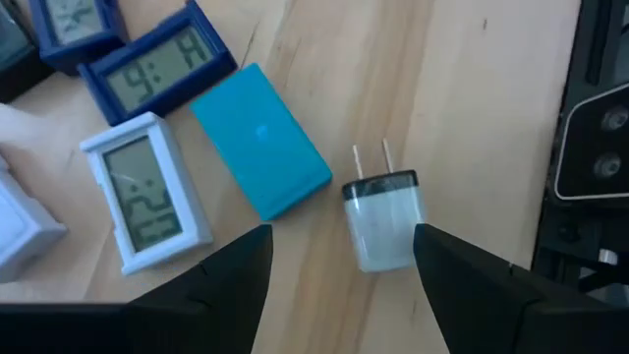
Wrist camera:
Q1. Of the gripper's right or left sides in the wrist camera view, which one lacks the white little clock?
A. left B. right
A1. B.

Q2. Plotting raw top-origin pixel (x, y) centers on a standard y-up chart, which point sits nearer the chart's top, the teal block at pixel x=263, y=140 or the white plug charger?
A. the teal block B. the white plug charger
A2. B.

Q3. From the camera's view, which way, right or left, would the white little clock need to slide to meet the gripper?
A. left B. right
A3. B.

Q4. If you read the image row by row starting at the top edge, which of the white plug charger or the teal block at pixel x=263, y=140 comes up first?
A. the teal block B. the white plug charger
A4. A.

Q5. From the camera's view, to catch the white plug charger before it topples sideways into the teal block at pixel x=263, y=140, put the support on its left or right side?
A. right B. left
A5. B.

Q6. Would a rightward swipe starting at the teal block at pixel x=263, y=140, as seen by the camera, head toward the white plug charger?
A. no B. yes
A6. B.

